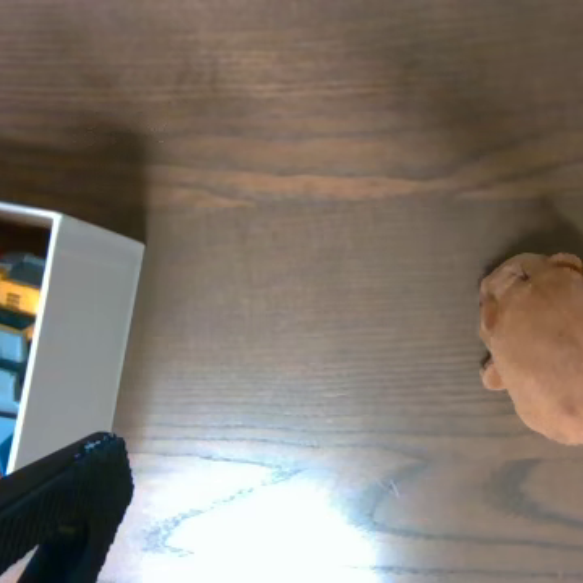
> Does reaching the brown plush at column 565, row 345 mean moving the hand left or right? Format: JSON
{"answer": "right"}
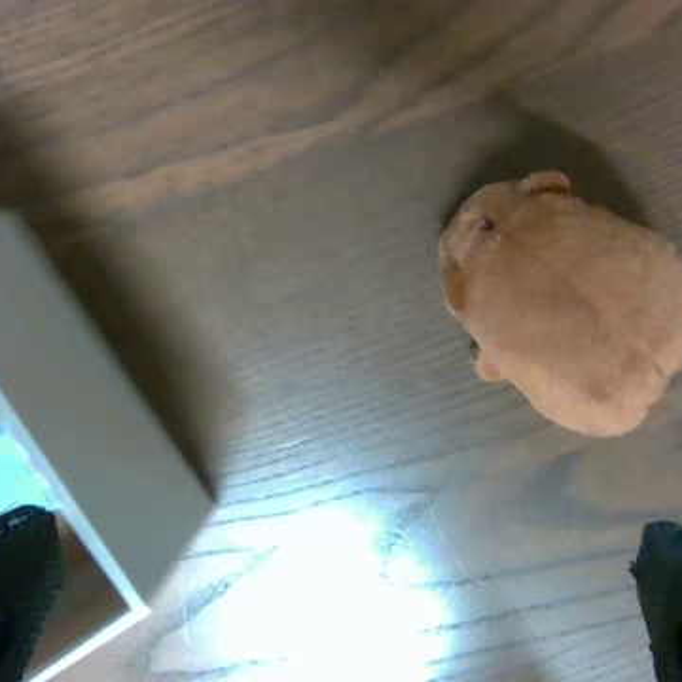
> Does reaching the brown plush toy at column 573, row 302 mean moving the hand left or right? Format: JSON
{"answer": "right"}
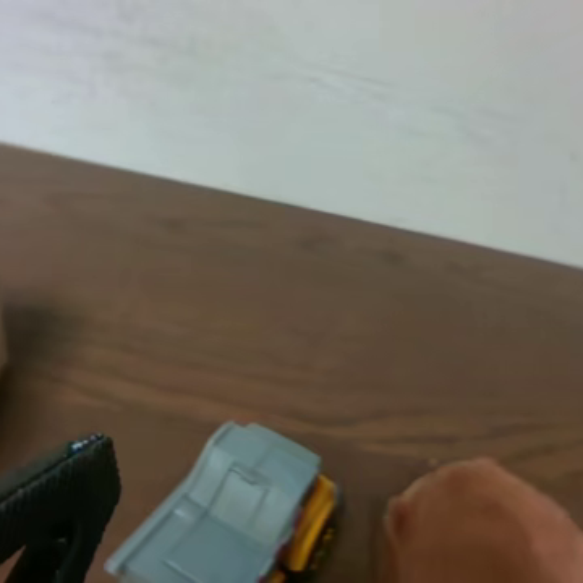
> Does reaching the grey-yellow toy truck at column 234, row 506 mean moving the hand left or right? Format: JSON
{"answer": "left"}
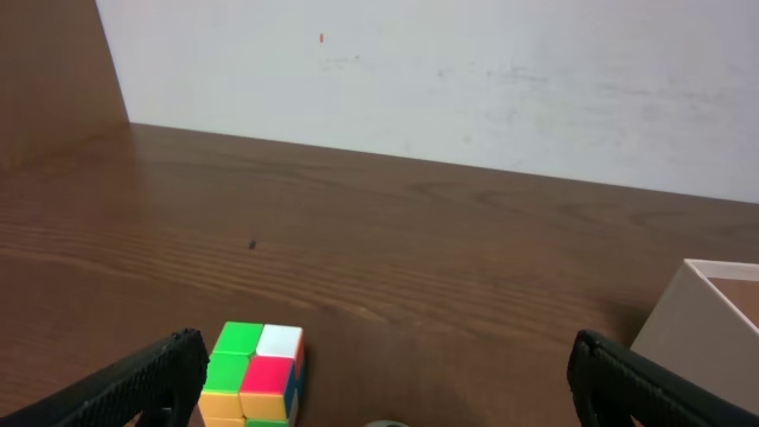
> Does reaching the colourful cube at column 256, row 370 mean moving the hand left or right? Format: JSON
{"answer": "left"}
